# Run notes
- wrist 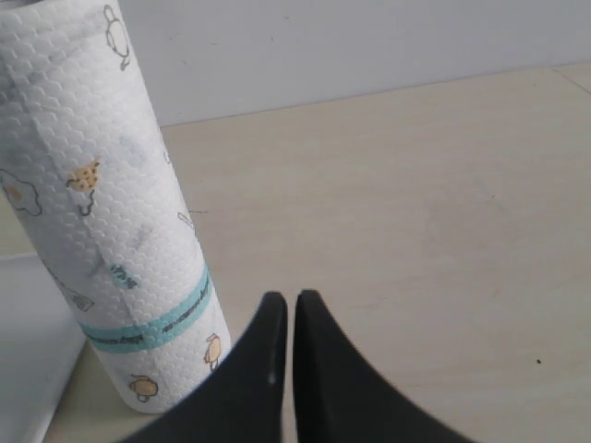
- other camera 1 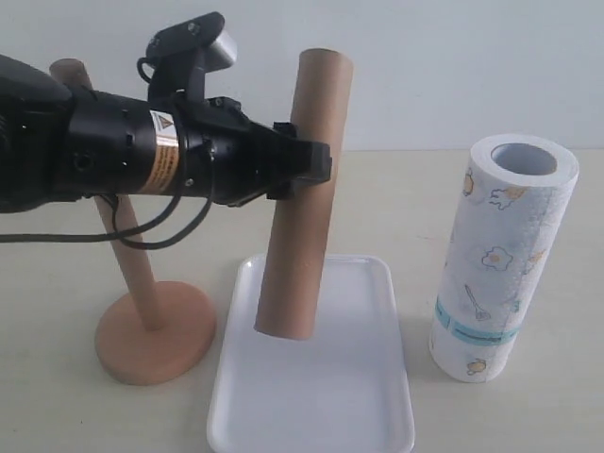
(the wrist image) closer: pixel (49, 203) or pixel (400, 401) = pixel (400, 401)
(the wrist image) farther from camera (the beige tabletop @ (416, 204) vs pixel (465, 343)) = the beige tabletop @ (416, 204)
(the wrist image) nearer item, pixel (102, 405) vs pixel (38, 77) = pixel (38, 77)
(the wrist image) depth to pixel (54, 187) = 21 cm
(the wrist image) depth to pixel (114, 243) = 23 cm
